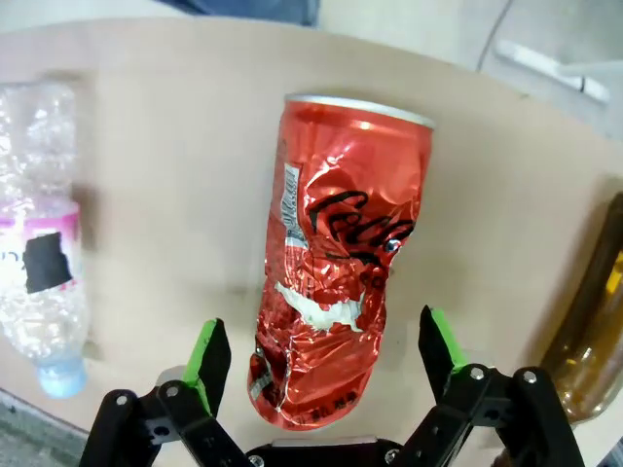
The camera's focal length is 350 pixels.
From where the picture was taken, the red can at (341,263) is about 4.2 inches away.
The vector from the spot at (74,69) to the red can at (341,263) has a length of 6.1 inches.
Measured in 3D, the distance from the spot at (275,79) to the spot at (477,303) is 5.4 inches.
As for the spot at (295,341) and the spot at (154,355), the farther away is the spot at (154,355).
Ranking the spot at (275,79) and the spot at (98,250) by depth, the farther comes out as the spot at (98,250).
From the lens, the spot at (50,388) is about 6.1 inches away.
